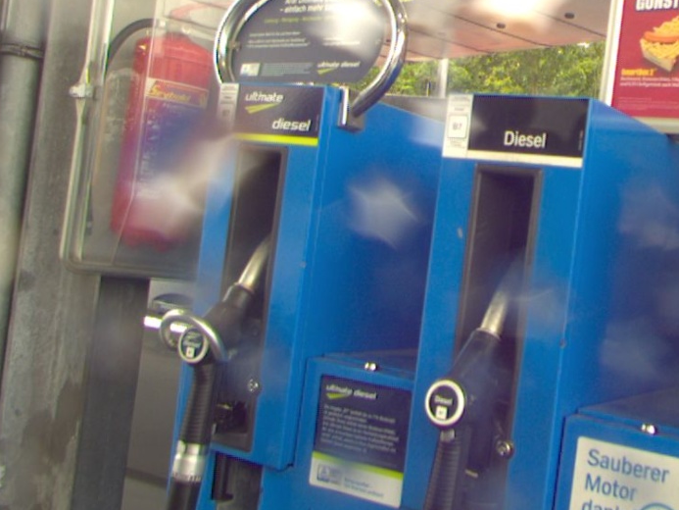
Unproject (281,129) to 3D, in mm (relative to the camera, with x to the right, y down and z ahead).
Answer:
(-80, -174, 1409)

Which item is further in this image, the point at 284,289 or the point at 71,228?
the point at 284,289

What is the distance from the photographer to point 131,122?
5.89ft

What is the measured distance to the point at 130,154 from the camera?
5.82ft

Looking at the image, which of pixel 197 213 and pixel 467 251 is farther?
pixel 197 213

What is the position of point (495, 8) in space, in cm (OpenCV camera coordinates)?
(223, -337, 1347)

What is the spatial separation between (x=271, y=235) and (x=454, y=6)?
39.9 ft

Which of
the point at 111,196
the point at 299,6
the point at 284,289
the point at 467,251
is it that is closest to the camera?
the point at 299,6

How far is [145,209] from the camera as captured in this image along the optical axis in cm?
180

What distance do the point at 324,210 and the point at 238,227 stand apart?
65 cm

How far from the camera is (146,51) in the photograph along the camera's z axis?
1.79m

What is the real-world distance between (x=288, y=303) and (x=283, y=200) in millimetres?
1561

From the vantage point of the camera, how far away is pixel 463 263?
164 centimetres

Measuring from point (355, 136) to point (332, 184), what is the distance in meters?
0.08

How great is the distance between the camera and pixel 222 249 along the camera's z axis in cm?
200

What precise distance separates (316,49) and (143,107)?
517 mm

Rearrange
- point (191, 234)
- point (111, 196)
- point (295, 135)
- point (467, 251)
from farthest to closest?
point (191, 234) → point (111, 196) → point (467, 251) → point (295, 135)

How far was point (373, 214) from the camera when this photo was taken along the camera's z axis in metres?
1.40

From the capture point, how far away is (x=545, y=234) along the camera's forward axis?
1.25 m

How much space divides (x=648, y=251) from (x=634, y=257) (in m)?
0.04

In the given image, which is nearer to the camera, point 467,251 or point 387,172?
point 387,172

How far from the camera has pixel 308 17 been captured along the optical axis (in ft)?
4.85

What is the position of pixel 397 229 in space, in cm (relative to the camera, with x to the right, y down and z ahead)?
(9, -4, 147)
